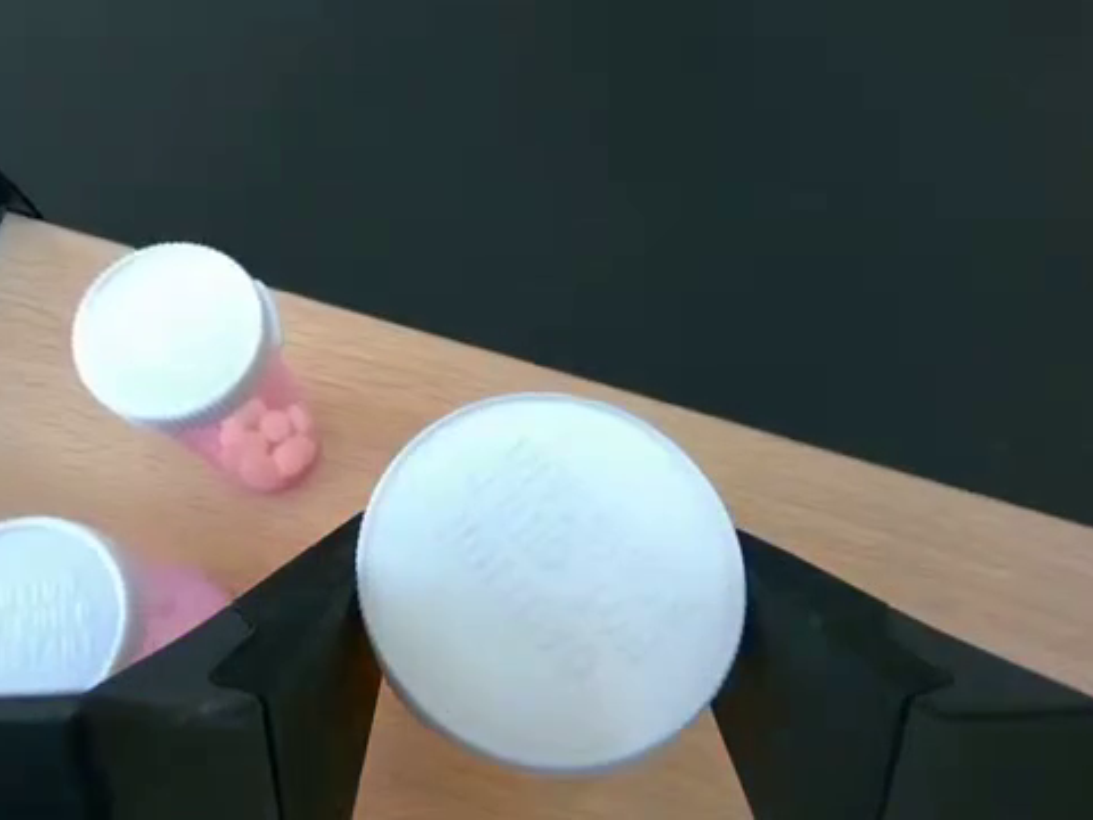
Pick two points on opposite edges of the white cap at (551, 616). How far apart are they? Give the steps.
Real size ≈ 4.4 cm
Edges: (551, 395), (551, 768)
Size in pixels = 768 - 395 = 373 px
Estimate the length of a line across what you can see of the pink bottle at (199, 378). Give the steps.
Real size ≈ 2.4 cm
Edges: (168, 434), (254, 281)
Size in pixels = sqrt((254 - 168)^2 + (434 - 281)^2) = 176 px
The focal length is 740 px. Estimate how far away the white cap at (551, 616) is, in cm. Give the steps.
Distance from the camera = focal length * real size / size in pixels = 740 * 4.4 / 373 = 8.7 cm
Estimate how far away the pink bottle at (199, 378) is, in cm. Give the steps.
Distance from the camera = focal length * real size / size in pixels = 740 * 2.4 / 176 = 10.1 cm
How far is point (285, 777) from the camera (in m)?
0.07
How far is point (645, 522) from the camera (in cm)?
9.0
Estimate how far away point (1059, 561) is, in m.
0.15
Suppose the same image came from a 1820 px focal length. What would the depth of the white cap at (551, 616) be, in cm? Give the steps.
Distance from the camera = focal length * real size / size in pixels = 1820 * 4.4 / 373 = 21.5 cm
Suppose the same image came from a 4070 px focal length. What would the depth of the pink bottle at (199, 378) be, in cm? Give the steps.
Distance from the camera = focal length * real size / size in pixels = 4070 * 2.4 / 176 = 55.5 cm
